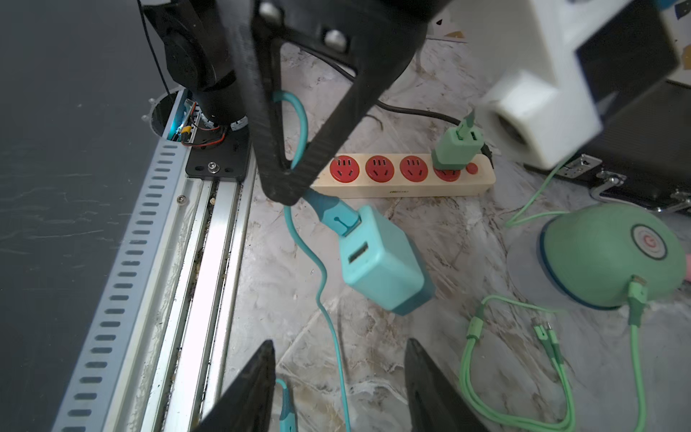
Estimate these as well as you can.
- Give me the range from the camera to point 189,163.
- Around 0.299 m.
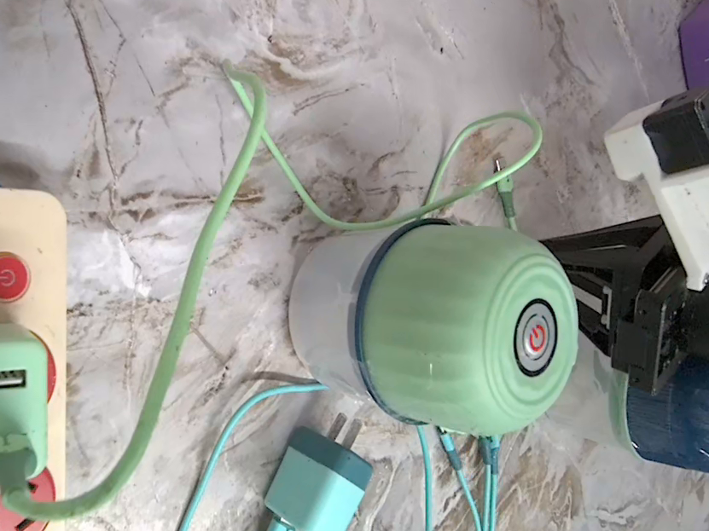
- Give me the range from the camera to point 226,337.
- Around 0.288 m.
